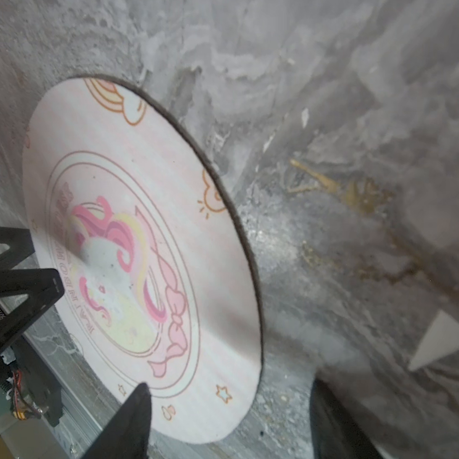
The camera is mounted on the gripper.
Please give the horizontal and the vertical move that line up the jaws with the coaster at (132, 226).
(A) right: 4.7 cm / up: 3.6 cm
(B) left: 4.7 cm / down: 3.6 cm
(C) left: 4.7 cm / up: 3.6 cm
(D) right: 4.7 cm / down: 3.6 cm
(C)
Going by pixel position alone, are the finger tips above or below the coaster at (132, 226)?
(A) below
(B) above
(A)
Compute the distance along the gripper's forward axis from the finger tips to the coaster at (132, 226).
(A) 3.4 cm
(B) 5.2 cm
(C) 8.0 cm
(B)
